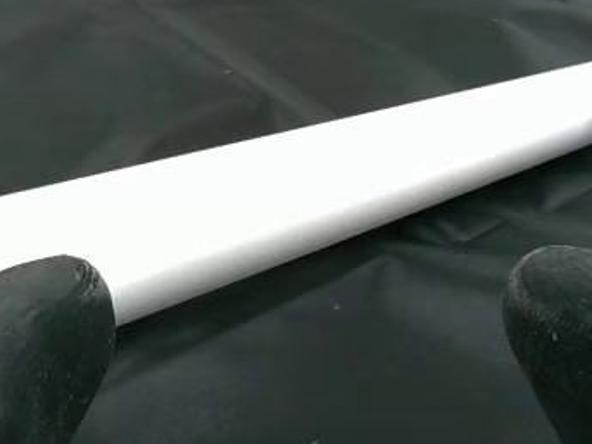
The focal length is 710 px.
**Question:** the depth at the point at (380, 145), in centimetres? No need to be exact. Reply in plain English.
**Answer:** Seen from the camera, the point at (380, 145) lies at a depth of 21cm.

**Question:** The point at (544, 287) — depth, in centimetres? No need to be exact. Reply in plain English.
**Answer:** Along the camera's viewing axis, the point at (544, 287) is 9cm out.

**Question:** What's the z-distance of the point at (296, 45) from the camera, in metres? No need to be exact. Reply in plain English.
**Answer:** The camera sees the point at (296, 45) at a depth of 0.35m.

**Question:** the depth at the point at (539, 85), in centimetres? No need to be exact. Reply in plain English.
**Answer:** The z-distance from the camera to the point at (539, 85) is 26cm.

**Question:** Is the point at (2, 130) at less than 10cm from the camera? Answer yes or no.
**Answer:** no

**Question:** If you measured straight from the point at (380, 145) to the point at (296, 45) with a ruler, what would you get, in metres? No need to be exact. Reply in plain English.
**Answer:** Between the point at (380, 145) and the point at (296, 45), the distance is 0.15m.

